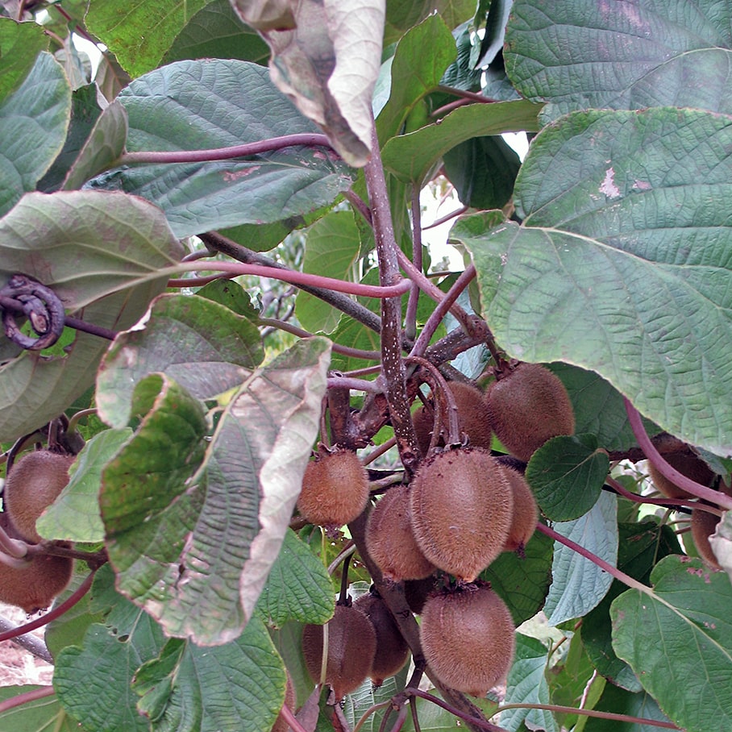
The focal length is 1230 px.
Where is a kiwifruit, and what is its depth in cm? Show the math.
Pixel: (460, 510)
Opposite edges: (459, 447), (463, 580)
Span in the image = √((463 − 459)² + (580 − 447)²) = 133 px
Real span ≈ 6.7 cm
Depth = focal length × real span ÷ span in the image = 1230 × 6.7 ÷ 133 = 62.0 cm
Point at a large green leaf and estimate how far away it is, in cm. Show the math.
Pixel: (210, 493)
Opposite edges: (153, 615), (299, 342)
Span in the image = √((299 − 153)² + (615 − 342)²) = 310 px
Real span ≈ 12.8 cm
Depth = focal length × real span ÷ span in the image = 1230 × 12.8 ÷ 310 = 50.8 cm
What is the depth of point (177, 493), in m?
0.513
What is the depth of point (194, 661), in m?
0.616
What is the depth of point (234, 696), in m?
0.610
